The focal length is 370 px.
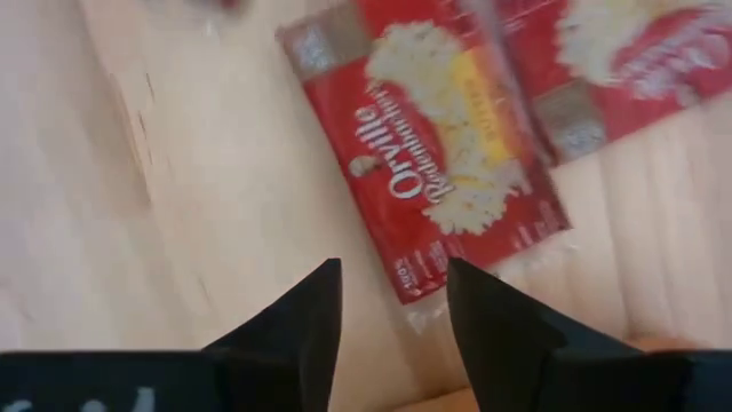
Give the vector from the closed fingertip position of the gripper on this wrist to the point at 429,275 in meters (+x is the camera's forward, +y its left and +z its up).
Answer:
(0.100, -0.027, -0.019)

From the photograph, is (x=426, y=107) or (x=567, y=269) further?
(x=567, y=269)

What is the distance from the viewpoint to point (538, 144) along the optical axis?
0.205 m

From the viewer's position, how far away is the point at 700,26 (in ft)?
0.681

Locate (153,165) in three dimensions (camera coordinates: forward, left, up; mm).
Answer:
(205, 116, 24)

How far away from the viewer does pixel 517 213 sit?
0.208 meters

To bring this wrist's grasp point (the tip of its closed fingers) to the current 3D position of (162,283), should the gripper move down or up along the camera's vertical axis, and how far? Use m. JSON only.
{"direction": "down", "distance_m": 0.024}

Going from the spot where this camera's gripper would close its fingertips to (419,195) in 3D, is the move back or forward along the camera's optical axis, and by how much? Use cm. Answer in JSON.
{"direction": "forward", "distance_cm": 9.4}

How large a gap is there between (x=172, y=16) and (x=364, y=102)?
0.371 ft

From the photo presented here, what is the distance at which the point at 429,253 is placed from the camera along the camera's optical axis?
206 millimetres

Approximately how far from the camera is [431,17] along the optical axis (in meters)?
0.199

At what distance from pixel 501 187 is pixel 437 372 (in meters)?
0.120

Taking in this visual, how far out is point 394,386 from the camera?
0.749 feet

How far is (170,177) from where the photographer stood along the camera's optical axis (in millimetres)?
206

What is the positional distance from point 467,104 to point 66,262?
240 mm

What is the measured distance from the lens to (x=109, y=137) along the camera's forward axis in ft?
0.663

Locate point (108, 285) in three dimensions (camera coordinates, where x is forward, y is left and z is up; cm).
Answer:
(21.0, 14.5, -4.4)

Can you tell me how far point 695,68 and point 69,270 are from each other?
1.225ft

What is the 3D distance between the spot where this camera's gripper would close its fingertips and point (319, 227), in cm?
11.2

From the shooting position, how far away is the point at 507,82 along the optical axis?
0.202 metres

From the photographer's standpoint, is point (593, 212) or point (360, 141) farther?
point (593, 212)

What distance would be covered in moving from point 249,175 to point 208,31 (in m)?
0.080

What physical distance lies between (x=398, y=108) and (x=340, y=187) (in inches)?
2.14

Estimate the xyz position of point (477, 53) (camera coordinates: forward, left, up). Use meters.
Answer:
(0.200, -0.062, 0.084)
